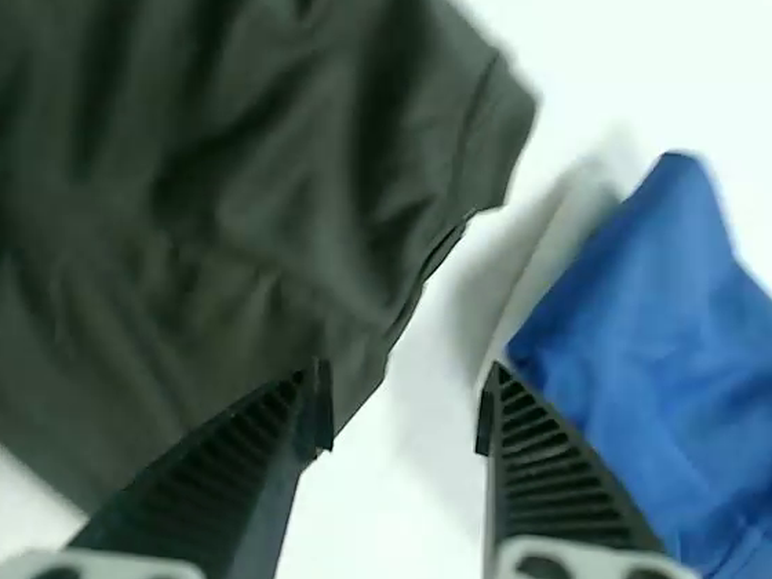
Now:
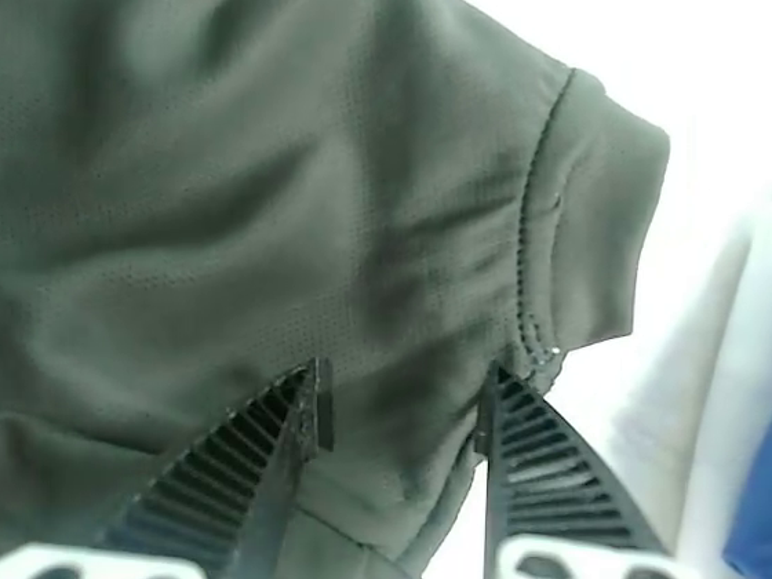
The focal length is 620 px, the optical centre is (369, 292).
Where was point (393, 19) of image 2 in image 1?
out of view
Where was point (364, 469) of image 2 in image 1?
[310, 259]
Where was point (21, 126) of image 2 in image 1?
out of view
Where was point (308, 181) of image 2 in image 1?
[311, 72]
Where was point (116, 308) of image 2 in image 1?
[175, 115]
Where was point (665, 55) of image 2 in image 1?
[540, 67]
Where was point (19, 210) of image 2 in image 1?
[124, 34]
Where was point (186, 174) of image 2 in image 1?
[236, 44]
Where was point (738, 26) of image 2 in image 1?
[588, 63]
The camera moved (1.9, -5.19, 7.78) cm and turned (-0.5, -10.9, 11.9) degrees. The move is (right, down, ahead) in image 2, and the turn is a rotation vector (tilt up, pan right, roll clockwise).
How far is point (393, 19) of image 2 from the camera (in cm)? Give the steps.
Match in image 1: out of view, so can't triangulate
Depth by eye ~ 14.3 cm
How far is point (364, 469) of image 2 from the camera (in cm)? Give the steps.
Match in image 1: (310, 259)
Lens distortion: small
Corrected for the turn = (310, 259) rotated by (0.5, 10.9, -11.9) degrees = (421, 254)
Disparity in y = 254 - 469 = -215 px
Pixels from centre = 254 - 292 = -38 px
Depth = (focal length * move down - pixels from centre * move ahead) / disparity = (620 * (-5.19) - (-38) * 7.78) / (-215) = (-3217.8 - (-295.64)) / (-215) = -2922.16 / (-215) = 13.6 cm
